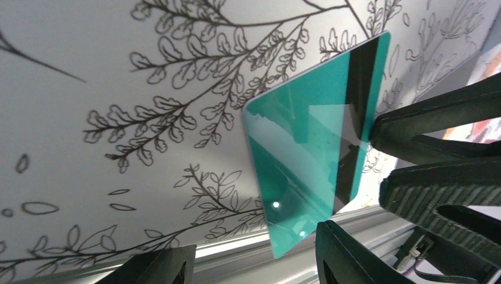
Report the horizontal and vertical correction that brings the gripper in line with the teal credit card at pixel (308, 120).
=> Right 1.5 centimeters, up 4.5 centimeters.
